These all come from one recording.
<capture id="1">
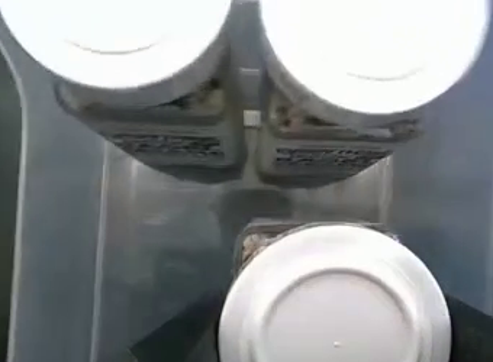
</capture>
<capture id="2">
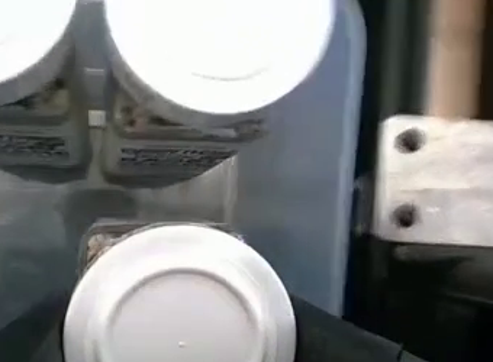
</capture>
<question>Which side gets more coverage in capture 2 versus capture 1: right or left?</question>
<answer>Right</answer>
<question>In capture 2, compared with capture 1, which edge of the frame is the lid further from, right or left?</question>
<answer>Right</answer>
